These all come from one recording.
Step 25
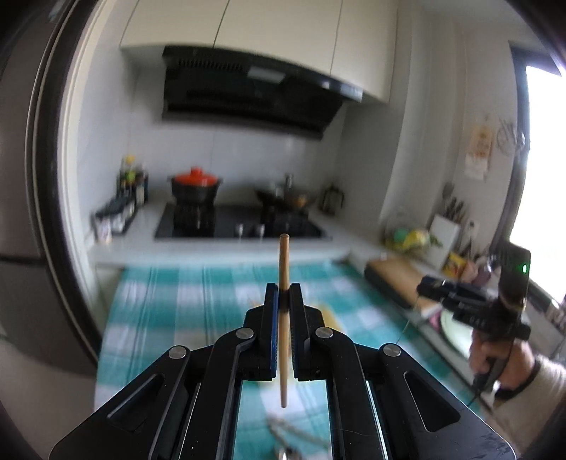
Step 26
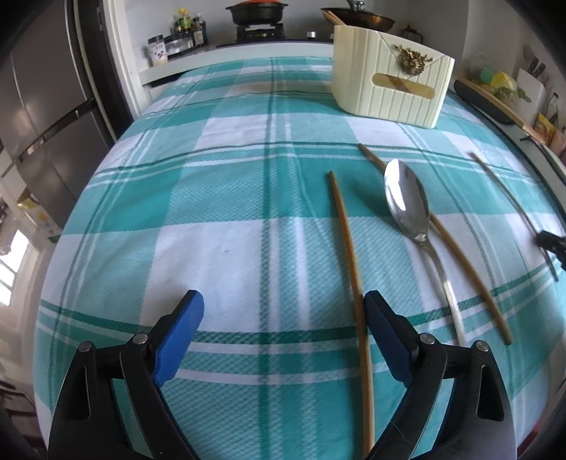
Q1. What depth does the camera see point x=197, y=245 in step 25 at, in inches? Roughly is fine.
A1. 28 in.

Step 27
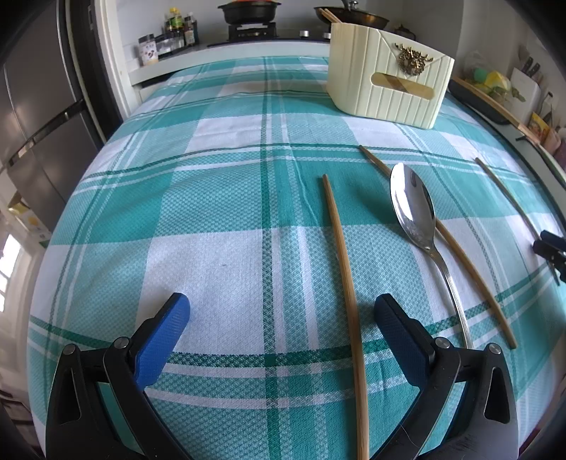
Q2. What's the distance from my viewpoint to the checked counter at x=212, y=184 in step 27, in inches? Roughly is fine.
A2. 6 in.

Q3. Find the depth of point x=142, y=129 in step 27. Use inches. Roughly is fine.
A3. 9 in.

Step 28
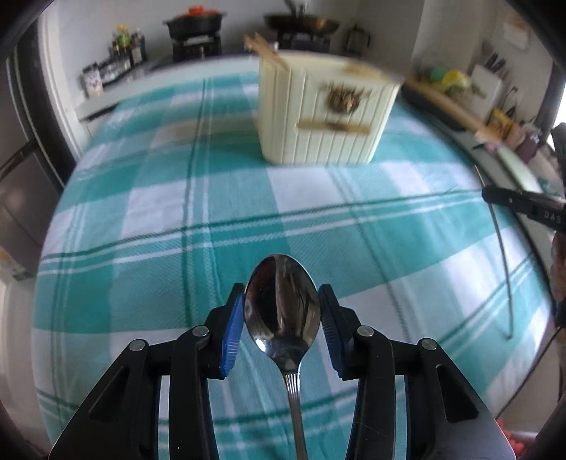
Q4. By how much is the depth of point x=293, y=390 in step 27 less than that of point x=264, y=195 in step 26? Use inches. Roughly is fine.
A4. 3 in.

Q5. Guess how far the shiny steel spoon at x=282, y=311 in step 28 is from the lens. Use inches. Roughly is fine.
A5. 4 in.

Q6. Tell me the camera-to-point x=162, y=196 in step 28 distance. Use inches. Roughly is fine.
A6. 9 in.

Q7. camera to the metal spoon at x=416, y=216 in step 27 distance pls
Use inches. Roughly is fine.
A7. 5 in.

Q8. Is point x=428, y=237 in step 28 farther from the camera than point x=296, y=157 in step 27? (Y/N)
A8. Y.

